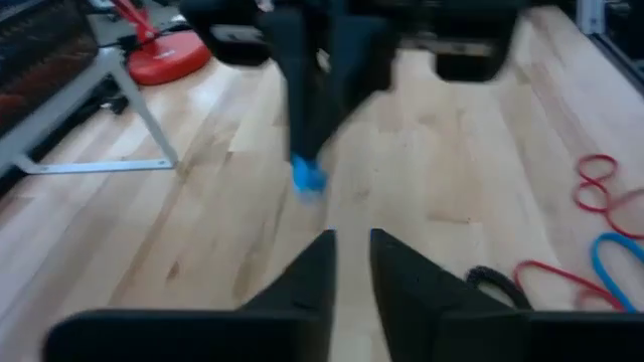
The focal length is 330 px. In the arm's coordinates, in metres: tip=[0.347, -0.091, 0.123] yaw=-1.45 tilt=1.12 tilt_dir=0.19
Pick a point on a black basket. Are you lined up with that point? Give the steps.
Black basket: at (47, 41)
Going straight down, the gripper lands at: (371, 361)
Gap right in the image ≈ -0.203 m
Gap up in the image ≈ 0.166 m
Image right, in the arm's axes = (cos(yaw), sin(yaw)) = (cos(-1.45), sin(-1.45)) = (0.121, -0.993)
Image up, in the arm's axes = (-sin(yaw), cos(yaw)) = (0.993, 0.121)
Move = gap right × image right + gap up × image up = -0.203 × (0.121, -0.993) + 0.166 × (0.993, 0.121) = (0.140, 0.222) m
New position = tip + move = (0.347, -0.091) + (0.140, 0.222) = (0.487, 0.131) m
Distance to move = √(0.140² + 0.222²) = 0.262 m
Lined up (within 0.02 m)? 0.262 ≥ 0.02, so no
